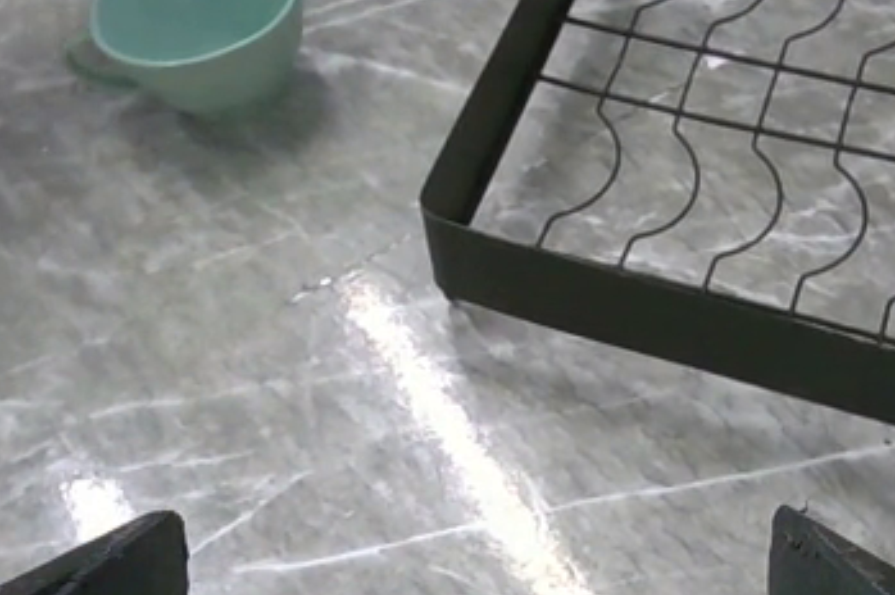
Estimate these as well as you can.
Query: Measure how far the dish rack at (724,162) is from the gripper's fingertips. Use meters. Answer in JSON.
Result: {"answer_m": 0.349}
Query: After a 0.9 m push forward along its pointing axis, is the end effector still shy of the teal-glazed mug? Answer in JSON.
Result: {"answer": false}
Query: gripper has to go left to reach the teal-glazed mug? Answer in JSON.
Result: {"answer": true}
